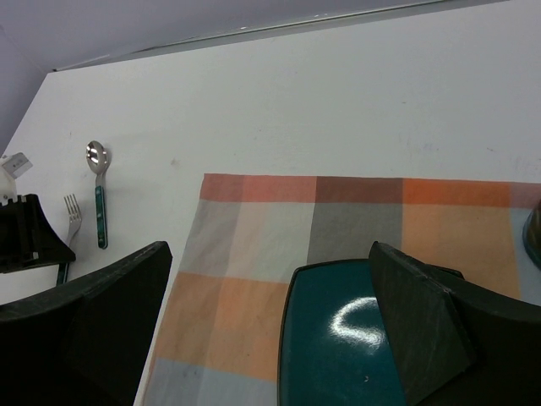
Q1. Find the distance between the plate seen at 337,347 and the camera.
A1. 32.5 cm

Q2. How much more distant than pixel 286,352 is pixel 354,93?
A2. 13.6 cm

Q3. Give the depth of pixel 230,41 relative to the camera.
A3. 63.5 cm

Q4. does pixel 328,356 sit closer to the lens than pixel 395,101 does
Write 1 for yes and 0 for no.
A4. 1

Q5. Along the viewing direction, how far away is pixel 437,69?
A5. 44.4 cm

